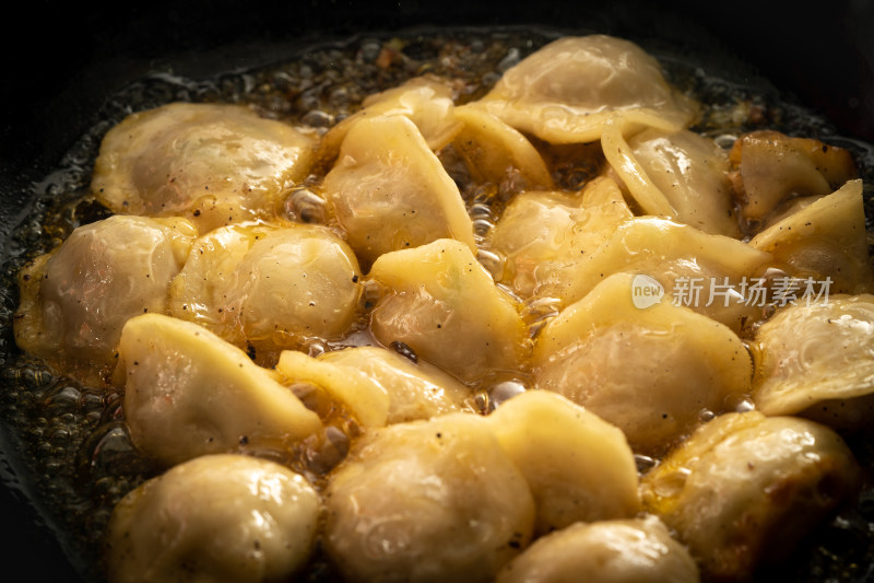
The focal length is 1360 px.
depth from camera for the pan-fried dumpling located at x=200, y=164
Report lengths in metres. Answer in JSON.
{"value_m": 0.338}
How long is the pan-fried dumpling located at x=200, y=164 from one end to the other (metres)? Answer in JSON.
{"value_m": 0.055}
